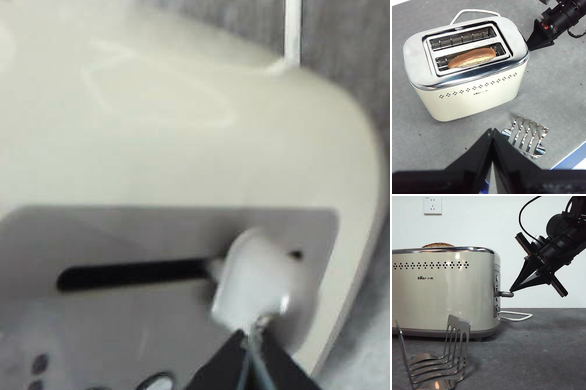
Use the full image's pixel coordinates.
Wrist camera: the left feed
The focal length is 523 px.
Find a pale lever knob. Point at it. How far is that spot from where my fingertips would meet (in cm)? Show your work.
Where the fingertips would meet: pixel (260, 339), depth ~ 13.4 cm
Pale lever knob: pixel (254, 281), depth ~ 13.5 cm
Ahead = object depth - fingertip depth = 13.5 - 13.4 = 0.1 cm
Right of the fingertips ~ -0.2 cm
Down from the fingertips ~ -1.5 cm
Total distance = sqrt(ahead**2 + right**2 + down**2) = sqrt(0.1**2 + (-0.2)**2 + (-1.5)**2) = 1.5 cm
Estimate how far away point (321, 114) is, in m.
0.170
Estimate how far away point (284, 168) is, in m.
0.151
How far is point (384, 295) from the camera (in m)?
0.212
